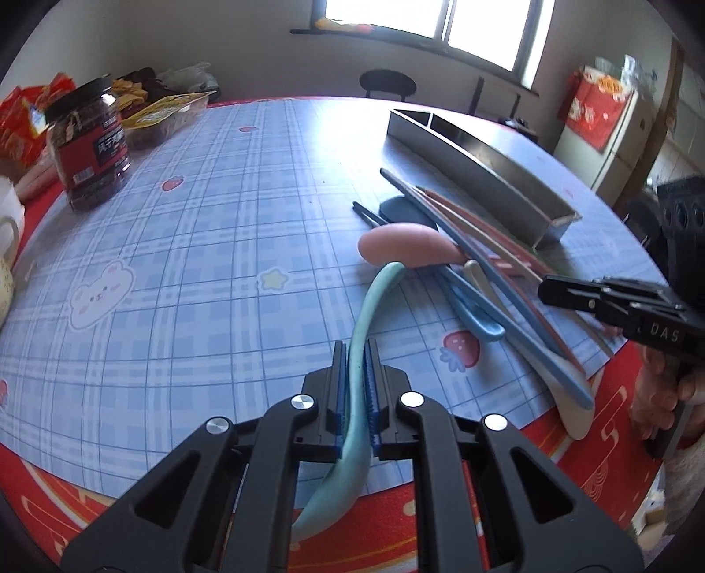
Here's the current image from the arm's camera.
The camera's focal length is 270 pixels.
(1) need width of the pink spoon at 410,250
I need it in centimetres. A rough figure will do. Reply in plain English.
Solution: The physical width of the pink spoon at 410,250 comes out to 3 cm.
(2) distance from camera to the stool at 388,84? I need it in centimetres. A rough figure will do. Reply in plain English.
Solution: Seen from the camera, the stool at 388,84 lies at a depth of 93 cm.
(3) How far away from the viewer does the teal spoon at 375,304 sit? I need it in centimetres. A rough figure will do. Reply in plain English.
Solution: Looking through the camera, the teal spoon at 375,304 is about 13 cm away.
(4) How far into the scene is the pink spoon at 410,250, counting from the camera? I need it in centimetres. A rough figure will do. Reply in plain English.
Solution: The pink spoon at 410,250 lies at roughly 16 cm from the camera.
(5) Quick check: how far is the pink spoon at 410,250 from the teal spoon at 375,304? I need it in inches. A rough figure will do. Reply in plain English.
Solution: The pink spoon at 410,250 and the teal spoon at 375,304 are 2 in apart.
